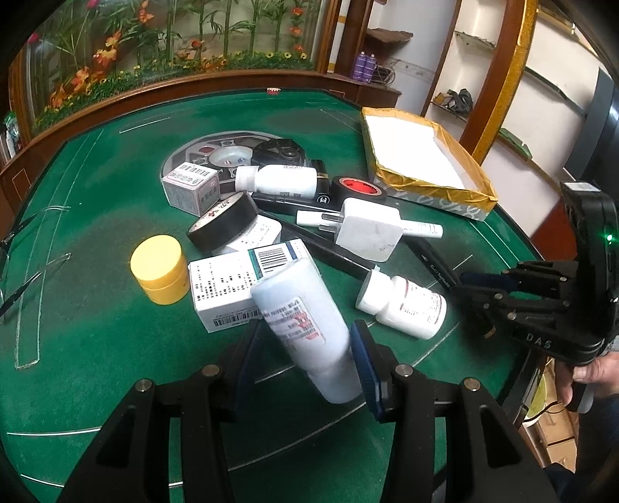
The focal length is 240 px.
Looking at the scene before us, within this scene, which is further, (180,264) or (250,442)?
(180,264)

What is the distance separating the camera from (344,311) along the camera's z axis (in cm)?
17.2

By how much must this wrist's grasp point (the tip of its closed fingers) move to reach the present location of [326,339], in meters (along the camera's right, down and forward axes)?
(0.007, -0.005, -0.043)

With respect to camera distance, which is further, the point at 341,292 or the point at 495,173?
the point at 495,173

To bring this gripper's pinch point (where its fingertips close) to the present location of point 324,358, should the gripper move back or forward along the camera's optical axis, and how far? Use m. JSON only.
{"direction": "back", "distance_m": 0.042}

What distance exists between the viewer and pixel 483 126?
2.882 feet

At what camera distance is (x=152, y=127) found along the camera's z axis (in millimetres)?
348

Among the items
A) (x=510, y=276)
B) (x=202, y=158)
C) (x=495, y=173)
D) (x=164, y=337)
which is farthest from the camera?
(x=495, y=173)

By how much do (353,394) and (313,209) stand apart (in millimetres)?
160

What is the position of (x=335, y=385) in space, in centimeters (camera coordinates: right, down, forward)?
(1.3, 5.7, 10.0)

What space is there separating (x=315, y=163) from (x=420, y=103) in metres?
1.609

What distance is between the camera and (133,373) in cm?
11.4

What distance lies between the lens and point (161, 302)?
14.7 centimetres

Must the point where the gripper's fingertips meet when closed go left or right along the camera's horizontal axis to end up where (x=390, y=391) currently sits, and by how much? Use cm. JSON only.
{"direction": "right", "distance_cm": 2.7}

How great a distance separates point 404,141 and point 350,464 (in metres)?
0.471

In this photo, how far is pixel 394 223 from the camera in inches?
6.84

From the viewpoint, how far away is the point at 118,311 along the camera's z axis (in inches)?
5.41

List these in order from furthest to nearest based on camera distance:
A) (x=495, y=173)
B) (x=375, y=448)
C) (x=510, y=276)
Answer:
(x=495, y=173), (x=510, y=276), (x=375, y=448)

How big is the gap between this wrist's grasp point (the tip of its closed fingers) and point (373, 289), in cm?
4.9

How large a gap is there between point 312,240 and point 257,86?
1358 millimetres

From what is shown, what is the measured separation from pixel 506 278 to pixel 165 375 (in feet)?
0.895

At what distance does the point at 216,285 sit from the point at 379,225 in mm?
124

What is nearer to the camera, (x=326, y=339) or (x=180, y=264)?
(x=326, y=339)

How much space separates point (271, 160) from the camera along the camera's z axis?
0.811ft

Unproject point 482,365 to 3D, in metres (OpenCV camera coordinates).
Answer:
(0.154, 0.092, 0.153)

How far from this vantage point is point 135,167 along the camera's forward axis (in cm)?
25.5

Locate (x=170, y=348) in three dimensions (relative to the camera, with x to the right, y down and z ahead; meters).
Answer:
(-0.091, 0.058, 0.132)
